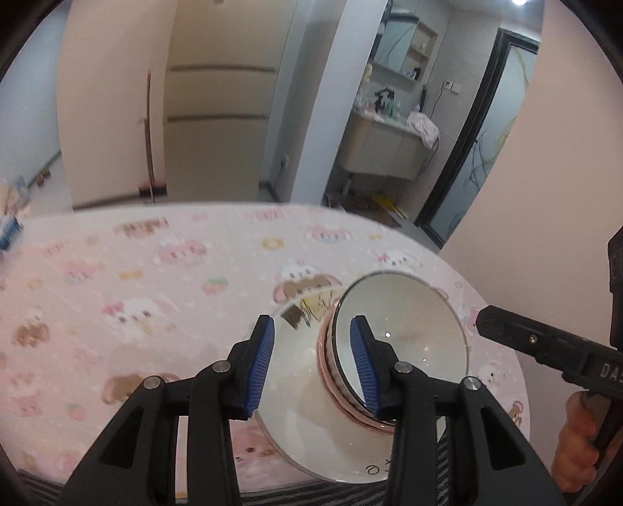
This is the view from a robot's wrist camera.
Between the white cartoon-cat plate at [296, 385] and pixel [317, 292], the one lying at greater depth is pixel [317, 292].
Measured point to point, the white cartoon-cat plate at [296, 385] and pixel [428, 205] are 2.10 metres apart.
In this image, the depth of the pink cartoon-print tablecloth at [136, 292] is roughly 0.24 metres.
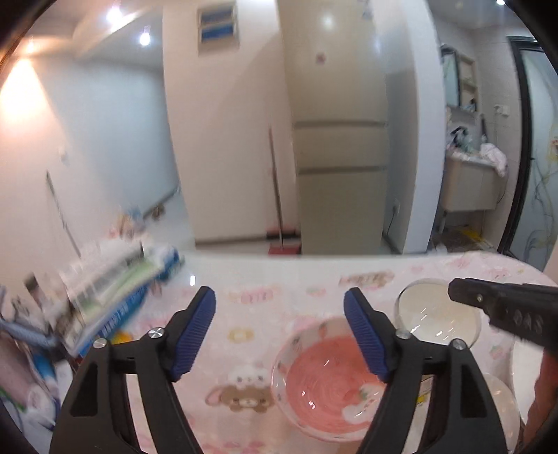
Between the pink bowl at [328, 381] and the plain pale bowl at [436, 314], the one lying at greater depth is the plain pale bowl.
Measured point to point, the pink cartoon tablecloth at [251, 300] and pixel [203, 251] are 1.59 metres apart.
In this image, the depth of pixel [276, 283] is roughly 0.35 metres.
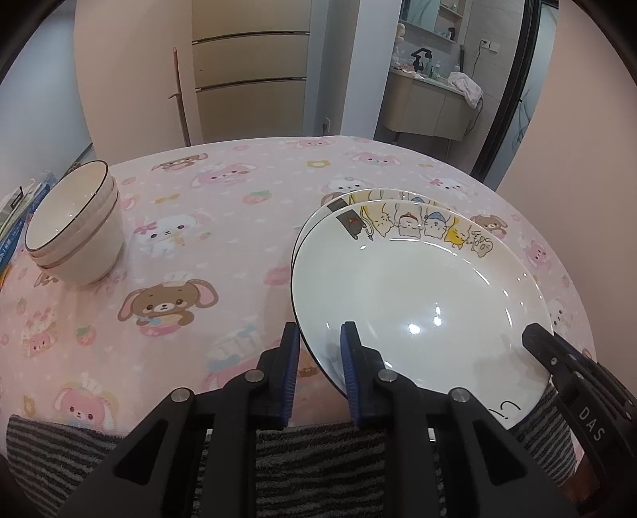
Between the pink animal-print cloth at [223, 223] and the striped grey cloth at [319, 458], the one lying at greater depth is the pink animal-print cloth.
Measured point to point, pixel [221, 332] and the striped grey cloth at [319, 458] are 0.11 metres apart.
In this image, the depth of pixel [323, 199] is roughly 0.28 metres.
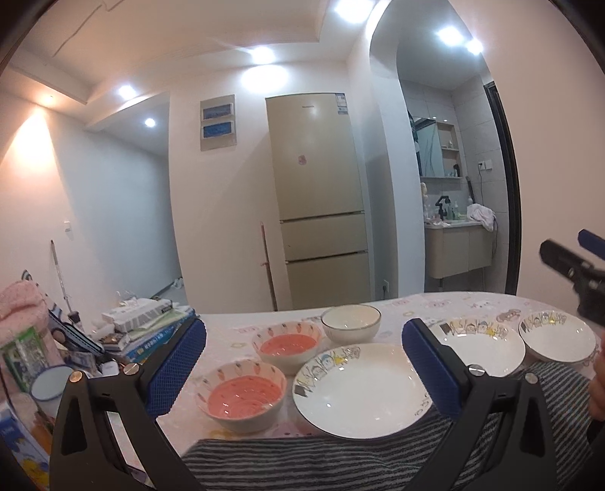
Between pixel [110, 281] and pixel [382, 73], the one lying at greater depth is pixel [110, 281].
Measured point to point, the wide shallow white plate at [360, 389] and the tall beige fridge at [318, 203] are 1.17 metres apart.
In this image, the depth of the wide shallow white plate at [360, 389] is roughly 0.29 metres.
